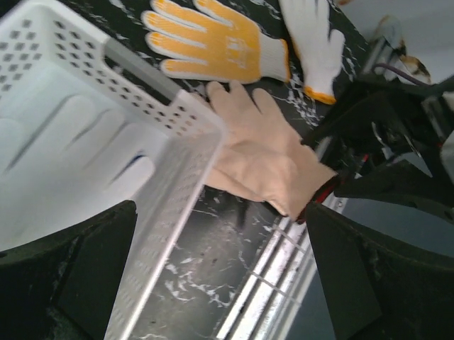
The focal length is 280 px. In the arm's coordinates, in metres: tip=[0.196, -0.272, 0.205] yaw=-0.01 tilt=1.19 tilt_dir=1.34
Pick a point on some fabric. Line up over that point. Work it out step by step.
Fabric: pixel (220, 45)
Spot straight below the gripper: (143, 228)
Gap right in the image ~ 0.087 m
Gap up in the image ~ 0.265 m
Image right, in the arm's axes = (cos(yaw), sin(yaw)) = (cos(-0.01), sin(-0.01)) = (1.000, -0.010)
Image up, in the arm's axes = (-sin(yaw), cos(yaw)) = (0.010, 1.000)
Move = gap right * image right + gap up * image up = 0.087 * (1.000, -0.010) + 0.265 * (0.010, 1.000) = (0.090, 0.264) m
New position = tip + move = (0.196, -0.272) + (0.090, 0.264) = (0.286, -0.008) m
Distance to move = sqrt(0.090**2 + 0.264**2) = 0.279 m
Lined up already (within 0.02 m)? 0.279 >= 0.02, so no
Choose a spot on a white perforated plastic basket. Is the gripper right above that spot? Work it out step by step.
White perforated plastic basket: pixel (54, 52)
Spot straight below the gripper: (143, 228)
Gap right in the image ~ -0.112 m
Gap up in the image ~ 0.174 m
Image right, in the arm's axes = (cos(yaw), sin(yaw)) = (cos(-0.01), sin(-0.01)) = (1.000, -0.010)
Image up, in the arm's axes = (-sin(yaw), cos(yaw)) = (0.010, 1.000)
Move = gap right * image right + gap up * image up = -0.112 * (1.000, -0.010) + 0.174 * (0.010, 1.000) = (-0.110, 0.175) m
New position = tip + move = (0.196, -0.272) + (-0.110, 0.175) = (0.086, -0.097) m
Distance to move = sqrt((-0.110)**2 + 0.175**2) = 0.207 m
Lined up (within 0.02 m)? 0.207 >= 0.02, so no
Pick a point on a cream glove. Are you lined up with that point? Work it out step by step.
Cream glove: pixel (264, 157)
Spot straight below the gripper: (143, 228)
Gap right in the image ~ 0.145 m
Gap up in the image ~ 0.095 m
Image right, in the arm's axes = (cos(yaw), sin(yaw)) = (cos(-0.01), sin(-0.01)) = (1.000, -0.010)
Image up, in the arm's axes = (-sin(yaw), cos(yaw)) = (0.010, 1.000)
Move = gap right * image right + gap up * image up = 0.145 * (1.000, -0.010) + 0.095 * (0.010, 1.000) = (0.146, 0.094) m
New position = tip + move = (0.196, -0.272) + (0.146, 0.094) = (0.342, -0.178) m
Distance to move = sqrt(0.146**2 + 0.094**2) = 0.174 m
Lined up (within 0.02 m)? 0.174 >= 0.02, so no
